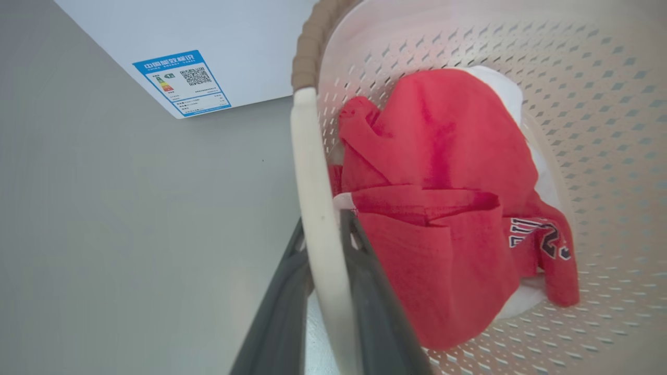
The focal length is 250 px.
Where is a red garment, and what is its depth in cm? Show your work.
Position in the image: (439, 176)
Edges: (392, 92), (501, 306)
Size in the image = √((501 − 392)² + (306 − 92)²) = 240 px
Physical size ≈ 16.5 cm
Distance = focal length × physical size ÷ size in the image = 250 × 16.5 ÷ 240 = 17.2 cm
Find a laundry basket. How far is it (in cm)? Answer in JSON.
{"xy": [580, 50], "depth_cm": 19.5}
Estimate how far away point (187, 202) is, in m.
0.350
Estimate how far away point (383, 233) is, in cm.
15.3
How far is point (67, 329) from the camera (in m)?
0.308
